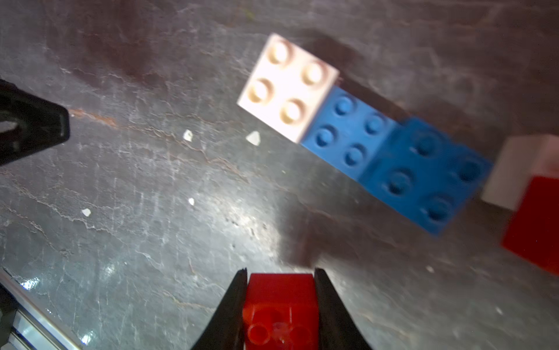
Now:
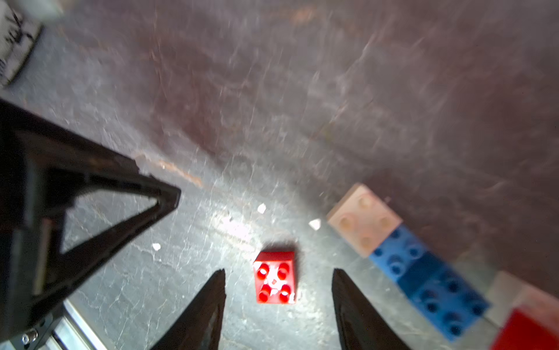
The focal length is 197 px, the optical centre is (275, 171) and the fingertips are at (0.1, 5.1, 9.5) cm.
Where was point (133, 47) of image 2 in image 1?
out of view
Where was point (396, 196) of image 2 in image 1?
[348, 69]
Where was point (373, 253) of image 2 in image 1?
[314, 140]
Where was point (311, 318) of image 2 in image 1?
[269, 259]
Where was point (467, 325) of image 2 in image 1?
[455, 204]
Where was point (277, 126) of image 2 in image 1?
[186, 21]
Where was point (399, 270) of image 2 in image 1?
[358, 161]
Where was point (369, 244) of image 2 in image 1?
[296, 118]
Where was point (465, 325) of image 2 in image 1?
[453, 205]
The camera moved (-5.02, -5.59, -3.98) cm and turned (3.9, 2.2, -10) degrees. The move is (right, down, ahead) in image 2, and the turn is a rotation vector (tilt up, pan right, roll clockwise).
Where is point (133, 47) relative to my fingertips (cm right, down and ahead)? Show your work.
Same point in image 1: out of view, so can't triangulate
Depth ≈ 20.2 cm
Right of the camera ≈ -14.6 cm
Down from the camera ≈ -11.9 cm
From the fingertips = (right, down, depth) - fingertips = (-14.6, -11.9, 20.2) - (0.1, 5.1, 9.5) = (-14.7, -17.0, 10.7) cm
Between the fingers? no
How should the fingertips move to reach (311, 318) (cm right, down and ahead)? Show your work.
Same point in image 1: (269, 259)
Lens distortion: small
Corrected for the turn = (269, 259) rotated by (-3.9, -2.2, 10) degrees = (244, 273)
Disparity in x = 244 - 311 = -67 px
Pixels from centre = 244 - 275 = -31 px
Depth = (focal length * move right - pixels from centre * move ahead) / disparity = (197 * (-5.02) - (-31) * (-3.98)) / (-67) = (-988.94 - 123.38) / (-67) = -1112.32 / (-67) = 16.6 cm
Right of the camera ≈ 3.0 cm
Down from the camera ≈ 11.6 cm
From the fingertips = (right, down, depth) - fingertips = (3.0, 11.6, 16.6) - (0.1, 5.1, 9.5) = (2.9, 6.5, 7.1) cm
Between the fingers? no
